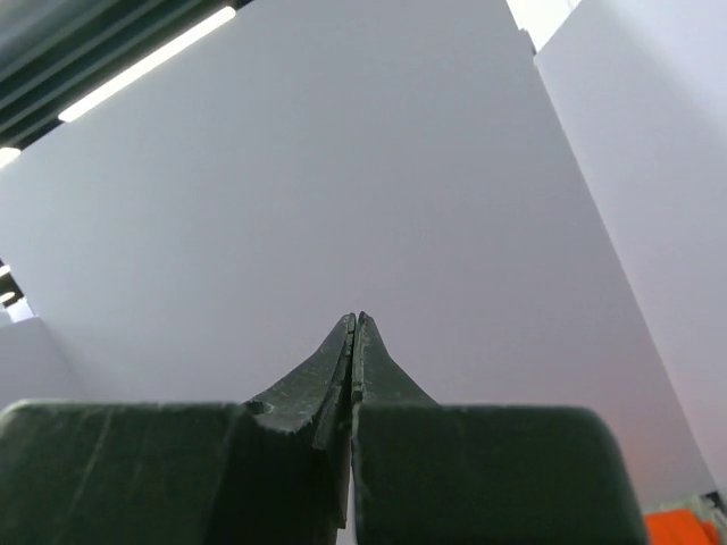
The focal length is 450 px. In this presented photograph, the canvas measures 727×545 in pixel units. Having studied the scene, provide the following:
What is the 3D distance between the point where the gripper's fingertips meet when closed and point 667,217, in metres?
0.601

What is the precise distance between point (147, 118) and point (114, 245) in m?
0.279

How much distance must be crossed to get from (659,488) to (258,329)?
86.0 centimetres

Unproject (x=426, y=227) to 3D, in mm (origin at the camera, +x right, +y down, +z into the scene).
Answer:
(101, -80, 839)

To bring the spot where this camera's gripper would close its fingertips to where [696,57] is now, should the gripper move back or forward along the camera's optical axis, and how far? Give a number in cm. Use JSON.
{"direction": "forward", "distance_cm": 27.1}

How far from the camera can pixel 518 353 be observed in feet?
2.825

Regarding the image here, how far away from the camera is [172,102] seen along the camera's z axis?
34.17 inches

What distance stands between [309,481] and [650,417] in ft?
3.242

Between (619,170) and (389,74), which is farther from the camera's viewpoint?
(389,74)

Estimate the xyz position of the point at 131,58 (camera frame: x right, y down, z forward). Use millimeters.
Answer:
(-612, -537, 1119)

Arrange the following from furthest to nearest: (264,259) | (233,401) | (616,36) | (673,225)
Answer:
(233,401) > (264,259) > (673,225) > (616,36)

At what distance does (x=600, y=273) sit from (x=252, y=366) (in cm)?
71.3

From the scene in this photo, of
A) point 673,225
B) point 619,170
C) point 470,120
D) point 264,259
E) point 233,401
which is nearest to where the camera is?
point 673,225

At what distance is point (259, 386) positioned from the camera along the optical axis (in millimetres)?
957

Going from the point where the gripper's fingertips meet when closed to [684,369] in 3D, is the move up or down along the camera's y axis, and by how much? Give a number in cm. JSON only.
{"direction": "down", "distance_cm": 14.8}

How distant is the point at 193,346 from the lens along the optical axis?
962 millimetres

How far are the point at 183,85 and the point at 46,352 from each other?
0.671 metres

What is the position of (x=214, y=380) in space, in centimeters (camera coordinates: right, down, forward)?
(-34.6, 24.2, 97.2)

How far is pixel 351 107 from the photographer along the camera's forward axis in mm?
817

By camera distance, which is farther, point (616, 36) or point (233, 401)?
point (233, 401)

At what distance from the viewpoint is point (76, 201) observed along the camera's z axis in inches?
37.18

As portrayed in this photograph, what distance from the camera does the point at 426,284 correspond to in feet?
2.822

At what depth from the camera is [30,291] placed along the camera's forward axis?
1.012 metres

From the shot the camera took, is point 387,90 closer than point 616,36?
No

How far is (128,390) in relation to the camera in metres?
1.013

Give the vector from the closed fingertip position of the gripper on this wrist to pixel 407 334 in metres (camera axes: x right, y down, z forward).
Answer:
(0.074, 0.108, 0.737)

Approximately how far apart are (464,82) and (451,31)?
0.290 feet
